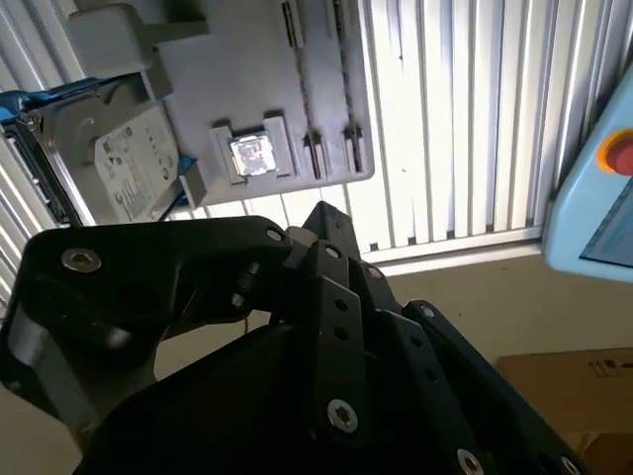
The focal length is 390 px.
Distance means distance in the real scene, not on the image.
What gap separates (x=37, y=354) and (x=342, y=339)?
5.6cm

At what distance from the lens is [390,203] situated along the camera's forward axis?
0.387 m

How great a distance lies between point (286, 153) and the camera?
13.52 inches

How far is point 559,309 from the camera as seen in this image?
145.6cm

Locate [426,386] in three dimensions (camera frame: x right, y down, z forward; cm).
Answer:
(2.2, 3.0, 7.7)

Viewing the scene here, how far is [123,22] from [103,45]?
15 millimetres

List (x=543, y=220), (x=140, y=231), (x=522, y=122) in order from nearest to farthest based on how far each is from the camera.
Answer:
(x=140, y=231), (x=522, y=122), (x=543, y=220)

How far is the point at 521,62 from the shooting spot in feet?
1.046

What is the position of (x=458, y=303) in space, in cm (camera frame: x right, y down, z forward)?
(53.3, 24.9, 145.8)

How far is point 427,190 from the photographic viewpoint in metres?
0.380

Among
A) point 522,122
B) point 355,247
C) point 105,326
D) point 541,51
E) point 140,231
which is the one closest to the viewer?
point 105,326

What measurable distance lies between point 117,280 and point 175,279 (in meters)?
0.011

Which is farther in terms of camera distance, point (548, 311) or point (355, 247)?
point (548, 311)

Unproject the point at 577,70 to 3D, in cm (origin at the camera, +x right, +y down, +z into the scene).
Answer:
(21.7, -13.8, 32.2)

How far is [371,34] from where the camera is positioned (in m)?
0.309

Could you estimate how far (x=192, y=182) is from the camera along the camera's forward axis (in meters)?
0.340

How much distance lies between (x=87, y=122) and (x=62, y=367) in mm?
211

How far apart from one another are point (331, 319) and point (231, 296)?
0.106 ft

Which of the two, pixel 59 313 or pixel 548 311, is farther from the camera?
pixel 548 311

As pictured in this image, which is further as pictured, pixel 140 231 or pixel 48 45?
pixel 48 45

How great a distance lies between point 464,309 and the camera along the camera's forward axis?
1.471 metres

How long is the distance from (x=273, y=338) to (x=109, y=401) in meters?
0.032

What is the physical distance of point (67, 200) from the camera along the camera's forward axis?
0.708ft
